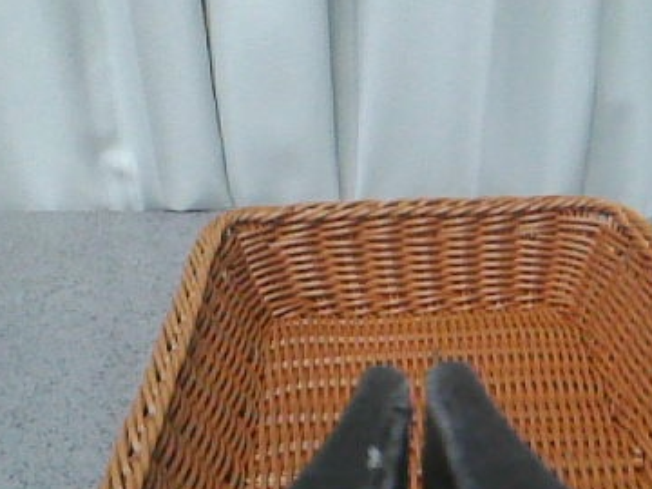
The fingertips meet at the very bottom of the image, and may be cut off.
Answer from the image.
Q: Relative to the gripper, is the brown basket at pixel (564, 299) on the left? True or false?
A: False
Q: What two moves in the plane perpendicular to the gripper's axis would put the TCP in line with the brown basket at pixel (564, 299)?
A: Right 91 mm, down 151 mm
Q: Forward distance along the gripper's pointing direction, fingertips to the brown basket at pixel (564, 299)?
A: Approximately 364 mm
